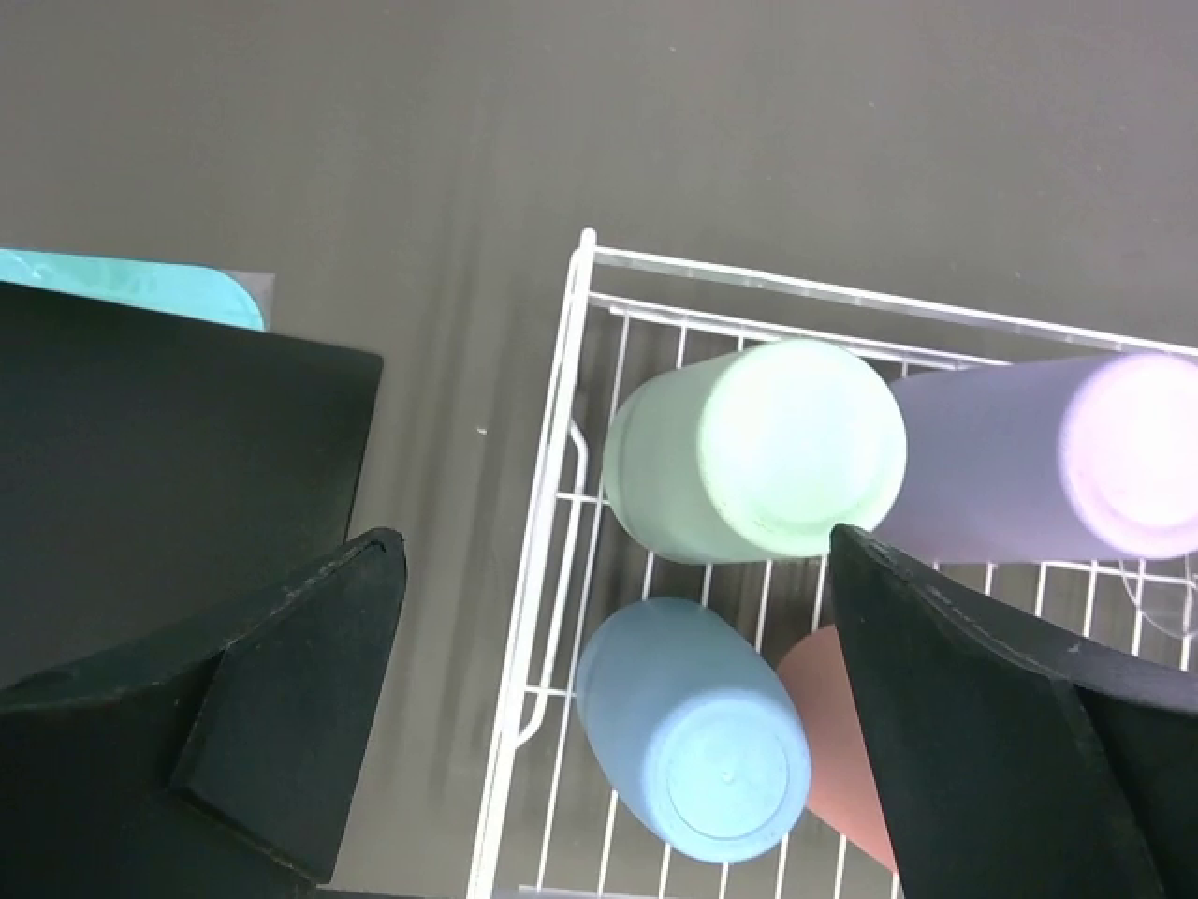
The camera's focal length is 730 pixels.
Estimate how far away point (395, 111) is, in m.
0.369
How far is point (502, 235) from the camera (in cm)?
37.0
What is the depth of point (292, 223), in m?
0.360
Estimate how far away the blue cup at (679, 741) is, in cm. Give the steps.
Actual size: about 6.2 cm
Endpoints: (618, 793), (769, 667)
Size in the image = sqrt((769 - 618)^2 + (793 - 667)^2) = 197 px
Distance from the camera = focal length * actual size / size in the image = 730 * 6.2 / 197 = 23.0 cm
